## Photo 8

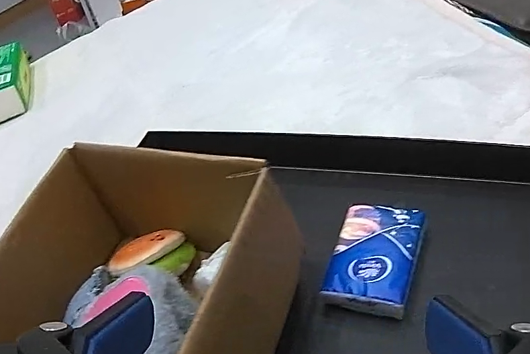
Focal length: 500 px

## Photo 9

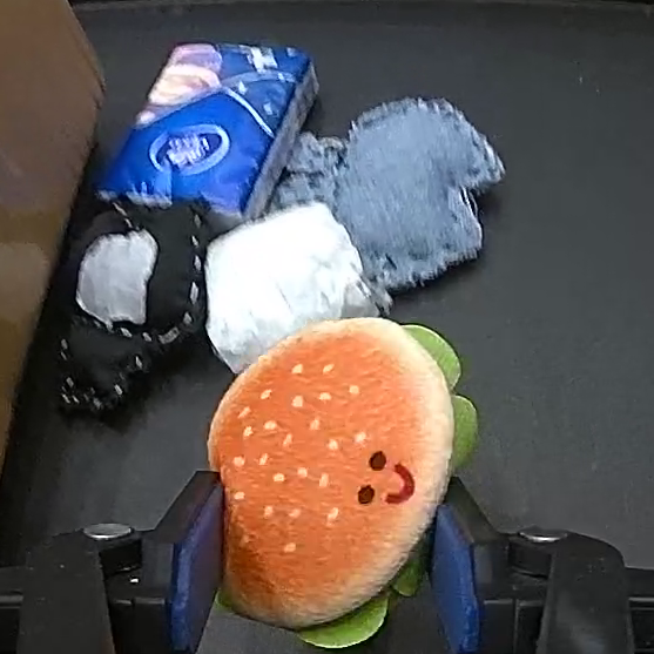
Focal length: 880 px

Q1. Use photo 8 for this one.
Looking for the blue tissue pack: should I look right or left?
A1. right

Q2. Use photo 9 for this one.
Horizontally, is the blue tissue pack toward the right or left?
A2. left

